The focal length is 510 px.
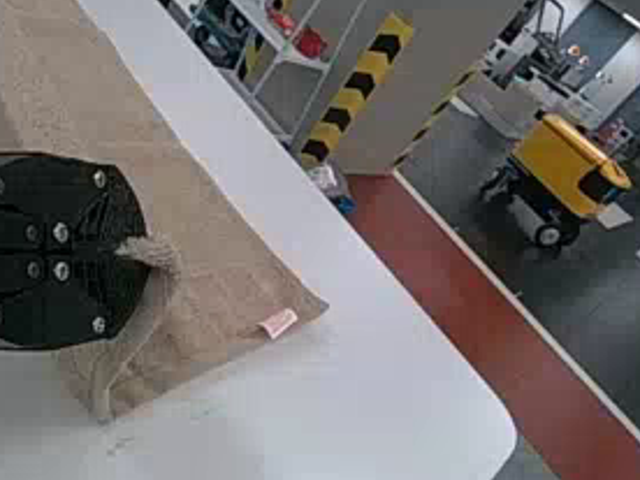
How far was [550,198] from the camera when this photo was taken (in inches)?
146.89

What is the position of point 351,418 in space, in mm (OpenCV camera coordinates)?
(22, 124, 347)

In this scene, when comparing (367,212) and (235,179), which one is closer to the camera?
(235,179)

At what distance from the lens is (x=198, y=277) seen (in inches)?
13.94

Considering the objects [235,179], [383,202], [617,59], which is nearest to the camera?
[235,179]

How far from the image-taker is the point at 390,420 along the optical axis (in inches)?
14.37

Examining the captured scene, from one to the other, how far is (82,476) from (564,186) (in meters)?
3.828

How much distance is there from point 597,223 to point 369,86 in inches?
175.57

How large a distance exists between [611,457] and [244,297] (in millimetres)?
2404

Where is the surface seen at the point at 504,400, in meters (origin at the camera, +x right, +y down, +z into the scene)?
(0.741, 0.644, 2.010)

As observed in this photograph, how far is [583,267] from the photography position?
407.5 cm

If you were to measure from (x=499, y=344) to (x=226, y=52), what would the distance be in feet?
6.667

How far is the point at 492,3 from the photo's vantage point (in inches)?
90.27

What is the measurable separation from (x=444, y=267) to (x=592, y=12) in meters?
10.272

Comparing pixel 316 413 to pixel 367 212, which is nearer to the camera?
pixel 316 413

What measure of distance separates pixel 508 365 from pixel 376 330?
6.663 feet

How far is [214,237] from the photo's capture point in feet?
1.278

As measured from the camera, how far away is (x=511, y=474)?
1691 millimetres

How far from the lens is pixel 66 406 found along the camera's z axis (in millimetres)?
252

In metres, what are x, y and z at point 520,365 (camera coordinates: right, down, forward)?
(0.923, 0.578, 2.306)

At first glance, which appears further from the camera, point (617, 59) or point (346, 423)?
point (617, 59)

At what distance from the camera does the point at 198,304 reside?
0.338m

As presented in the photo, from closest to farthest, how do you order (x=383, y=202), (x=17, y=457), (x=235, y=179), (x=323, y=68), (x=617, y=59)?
(x=17, y=457) → (x=235, y=179) → (x=323, y=68) → (x=383, y=202) → (x=617, y=59)
